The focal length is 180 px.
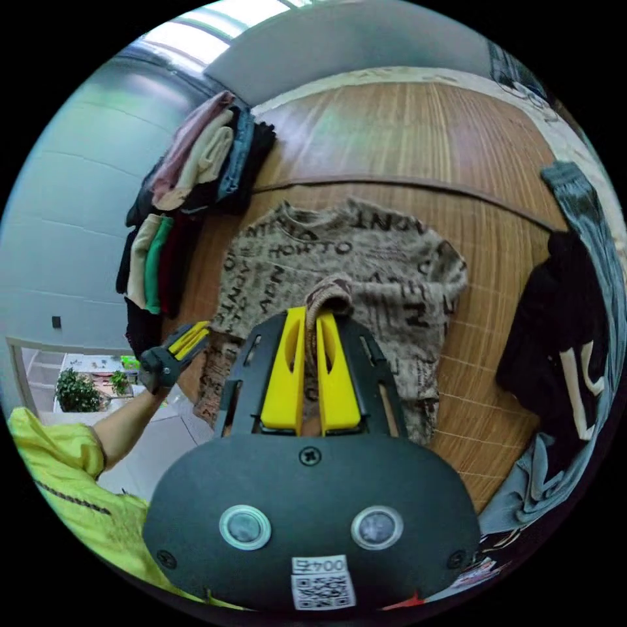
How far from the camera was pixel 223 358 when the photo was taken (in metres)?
0.48

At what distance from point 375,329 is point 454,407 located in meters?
0.20

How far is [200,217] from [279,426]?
852mm

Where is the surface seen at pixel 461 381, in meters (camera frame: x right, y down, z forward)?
(0.243, 0.103, 0.237)

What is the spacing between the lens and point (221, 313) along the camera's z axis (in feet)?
1.55

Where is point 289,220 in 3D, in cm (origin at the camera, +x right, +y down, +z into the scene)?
(-6.0, -22.9, 38.7)

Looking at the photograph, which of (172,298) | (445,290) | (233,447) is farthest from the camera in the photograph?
(172,298)

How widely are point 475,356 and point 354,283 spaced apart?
0.25 meters

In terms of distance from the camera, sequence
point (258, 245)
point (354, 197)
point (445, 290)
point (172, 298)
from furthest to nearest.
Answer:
point (172, 298) > point (258, 245) > point (354, 197) > point (445, 290)

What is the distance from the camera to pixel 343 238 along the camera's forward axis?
1.123ft

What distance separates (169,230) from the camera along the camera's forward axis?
1.722 feet

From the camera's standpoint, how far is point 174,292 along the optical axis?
641mm

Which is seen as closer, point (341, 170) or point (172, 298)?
point (341, 170)

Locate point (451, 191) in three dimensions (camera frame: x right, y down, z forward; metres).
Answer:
(0.269, -0.251, 0.248)

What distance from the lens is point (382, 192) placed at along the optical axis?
314 mm

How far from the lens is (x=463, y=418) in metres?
0.23

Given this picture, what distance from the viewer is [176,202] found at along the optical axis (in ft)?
1.36

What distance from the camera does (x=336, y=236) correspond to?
34.8cm

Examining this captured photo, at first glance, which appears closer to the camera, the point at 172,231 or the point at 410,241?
the point at 410,241

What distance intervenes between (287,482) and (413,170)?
489 mm

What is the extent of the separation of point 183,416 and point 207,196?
9.168 ft

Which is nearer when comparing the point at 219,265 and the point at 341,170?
the point at 341,170

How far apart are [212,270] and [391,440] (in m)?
0.66
